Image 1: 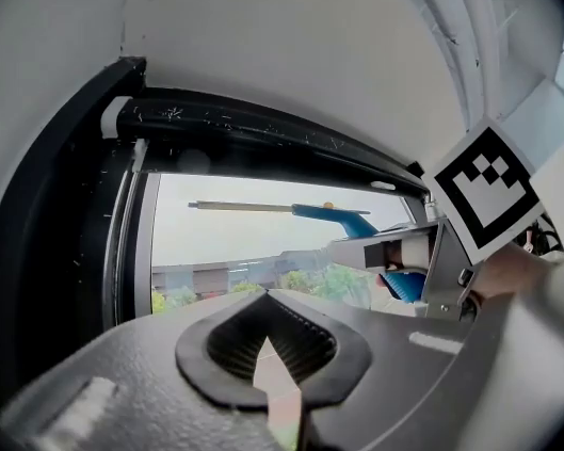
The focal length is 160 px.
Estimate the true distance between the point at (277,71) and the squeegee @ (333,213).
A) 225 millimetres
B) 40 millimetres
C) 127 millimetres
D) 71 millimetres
A
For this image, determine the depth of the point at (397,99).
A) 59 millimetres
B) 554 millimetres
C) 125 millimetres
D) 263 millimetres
D
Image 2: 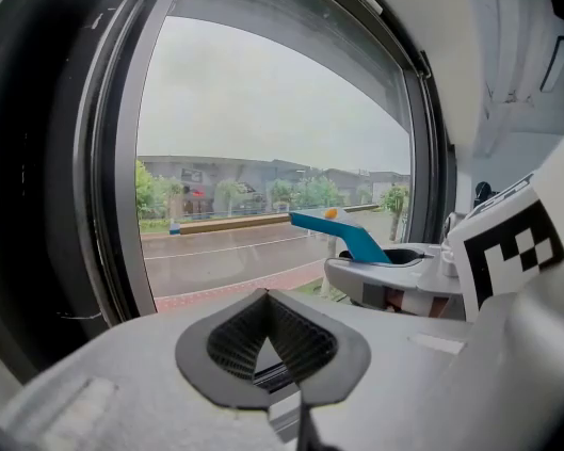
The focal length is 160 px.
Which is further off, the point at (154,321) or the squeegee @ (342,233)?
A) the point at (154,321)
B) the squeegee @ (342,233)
B
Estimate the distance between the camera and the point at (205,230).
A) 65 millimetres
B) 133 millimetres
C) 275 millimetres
B
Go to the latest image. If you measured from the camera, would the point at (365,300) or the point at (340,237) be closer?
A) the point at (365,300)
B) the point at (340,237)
A
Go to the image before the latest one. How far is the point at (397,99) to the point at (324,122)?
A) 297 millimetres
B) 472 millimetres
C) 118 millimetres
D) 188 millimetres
D
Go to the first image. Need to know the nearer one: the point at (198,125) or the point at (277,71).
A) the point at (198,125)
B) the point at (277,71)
A
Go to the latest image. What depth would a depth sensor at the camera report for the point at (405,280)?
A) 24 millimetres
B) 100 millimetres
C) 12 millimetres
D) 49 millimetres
B
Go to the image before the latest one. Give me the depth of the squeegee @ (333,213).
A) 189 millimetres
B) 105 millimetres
A
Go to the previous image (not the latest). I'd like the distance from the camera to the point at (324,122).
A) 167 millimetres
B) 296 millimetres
B
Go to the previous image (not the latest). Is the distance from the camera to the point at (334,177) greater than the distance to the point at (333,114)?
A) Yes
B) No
B
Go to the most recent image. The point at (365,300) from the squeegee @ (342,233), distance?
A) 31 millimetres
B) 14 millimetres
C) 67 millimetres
C
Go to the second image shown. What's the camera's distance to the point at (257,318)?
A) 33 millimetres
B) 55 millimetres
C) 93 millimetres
C
